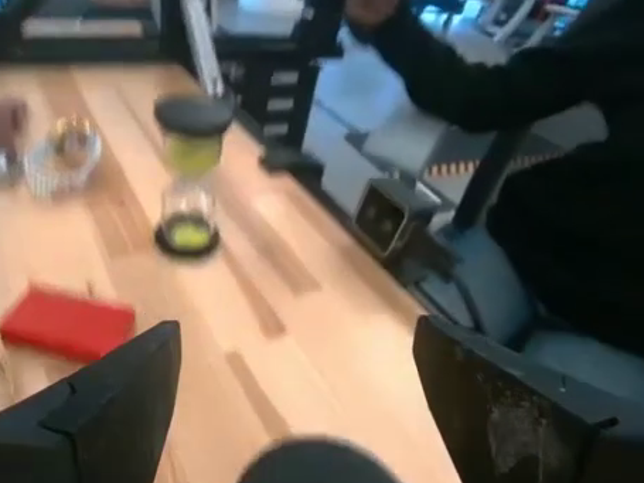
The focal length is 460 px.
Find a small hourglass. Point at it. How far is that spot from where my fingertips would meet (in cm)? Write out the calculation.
Where the fingertips would meet: at (304, 337), depth ≈ 11.0 cm
Small hourglass: at (194, 116), depth ≈ 26.4 cm
Ahead = object depth − fingertip depth = 26.4 − 11.0 = 15.4 cm
Right of the fingertips ≈ -4.9 cm
Down from the fingertips ≈ -10.0 cm
Total distance = √(ahead² + right² + down²) = √(15.4² + (-4.9)² + (-10.0)²) = 19.0 cm
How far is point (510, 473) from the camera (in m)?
0.073
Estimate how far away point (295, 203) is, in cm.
39.2
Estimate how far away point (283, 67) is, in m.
0.693
